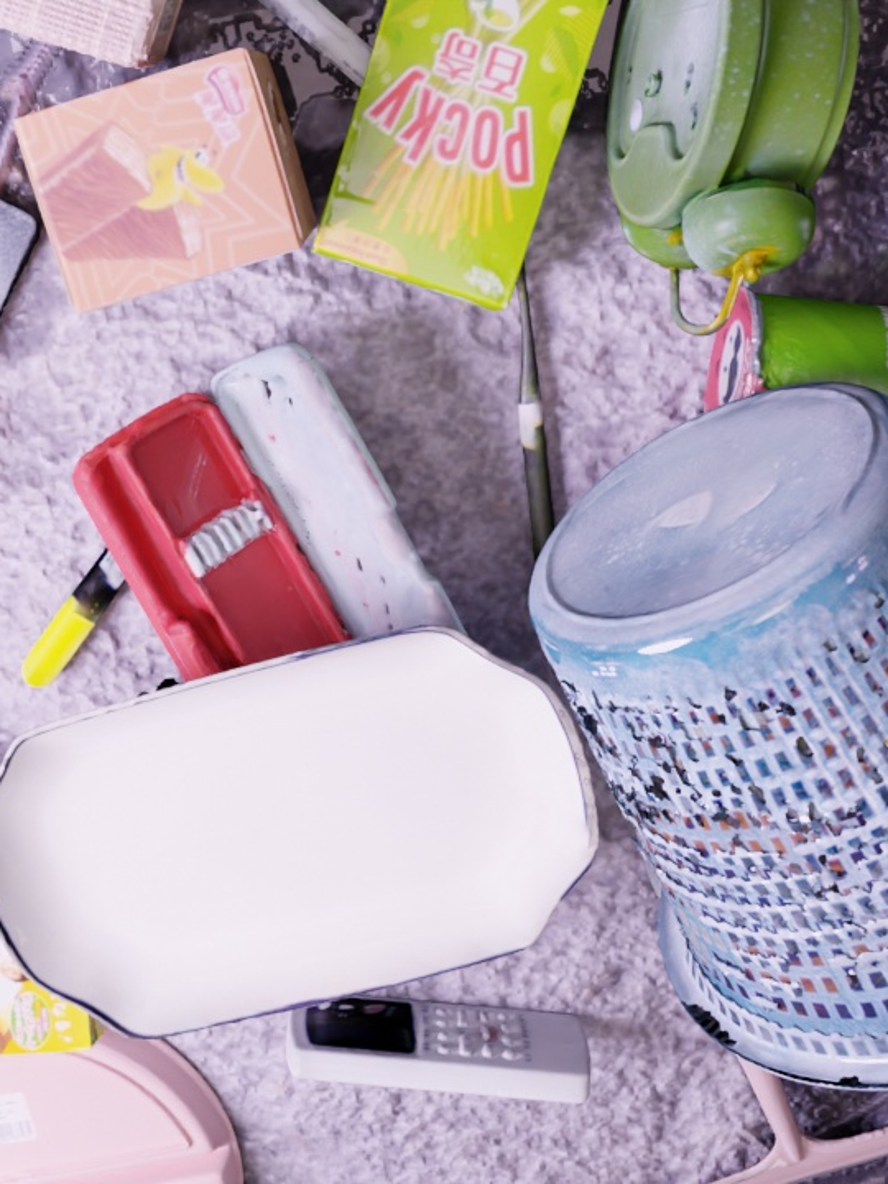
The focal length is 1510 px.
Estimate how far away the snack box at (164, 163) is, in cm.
61.1
